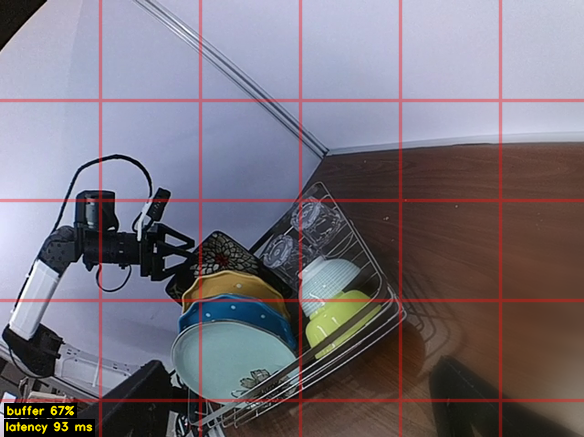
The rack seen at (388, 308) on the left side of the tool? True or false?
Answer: False
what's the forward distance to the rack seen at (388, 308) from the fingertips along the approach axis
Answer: Approximately 20 cm
